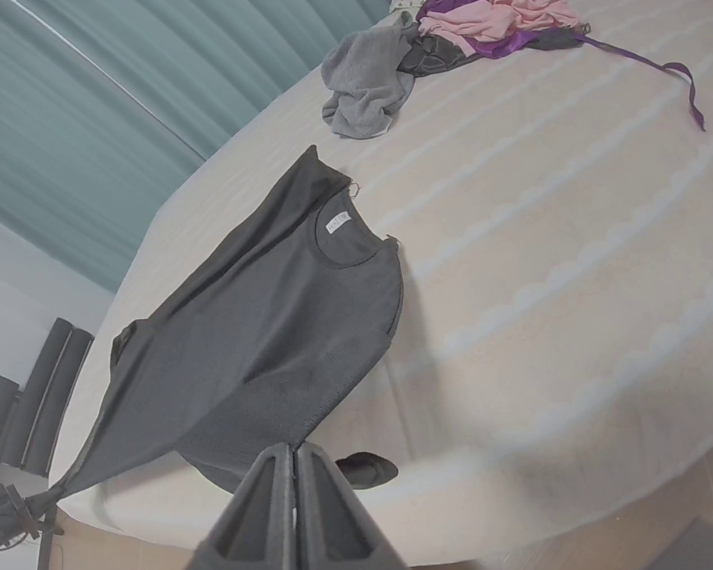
(1) Say the depth of the spot at 111,286. Measure in cm. Use a full sentence.
Solution: As far as I can tell, the spot at 111,286 is 198.1 centimeters from the camera.
(2) What's the distance to the spot at 511,288 from the camera position (cm)? Use a full sentence.
Solution: From the lens, the spot at 511,288 is about 20.6 centimeters away.
(3) What's the range from the camera to the spot at 239,184 (cm)? Use a full sentence.
Solution: In this image, the depth of the spot at 239,184 is roughly 66.2 centimeters.
(4) Camera distance of the spot at 261,264 (cm)? Use a full sentence.
Solution: The estimated depth of the spot at 261,264 from the camera is 39.0 centimeters.
(5) Find the distance between the spot at 406,279 and the camera. Measure in cm. Use a full sentence.
Solution: The camera is separated from the spot at 406,279 by 25.7 centimeters.
